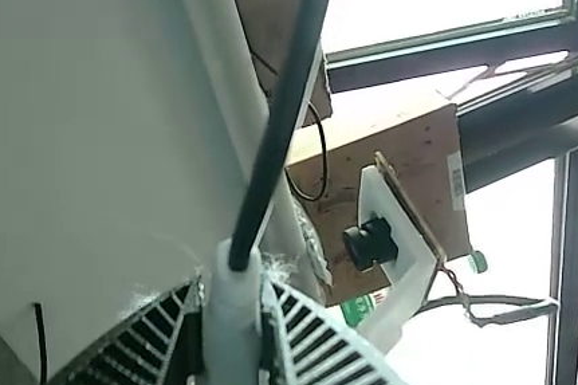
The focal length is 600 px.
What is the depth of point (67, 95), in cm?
42.3
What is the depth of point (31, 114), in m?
0.423
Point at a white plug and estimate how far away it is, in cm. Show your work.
Position in the image: (227, 352)
Edges: (202, 336), (260, 339)
Size in pixels = √((260 - 202)² + (339 - 336)²) = 58 px
True size ≈ 1.1 cm
Depth = focal length × true size / size in pixels = 600 × 1.1 / 58 = 11.4 cm
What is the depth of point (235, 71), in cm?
40.2
